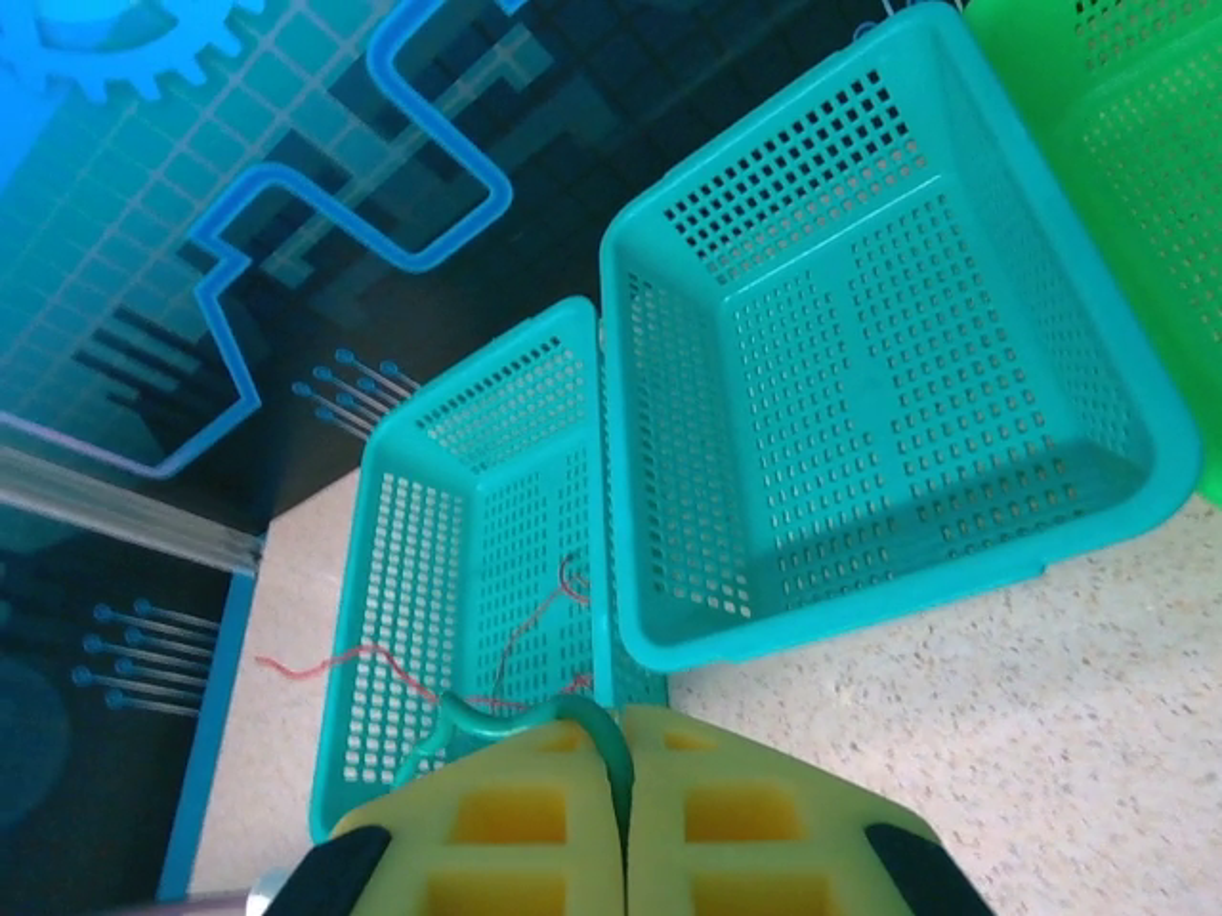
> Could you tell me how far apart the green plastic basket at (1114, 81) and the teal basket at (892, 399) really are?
23.8 cm
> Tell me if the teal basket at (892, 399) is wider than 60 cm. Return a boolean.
False
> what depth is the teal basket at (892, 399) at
45.9 cm
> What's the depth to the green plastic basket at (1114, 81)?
45.3 cm
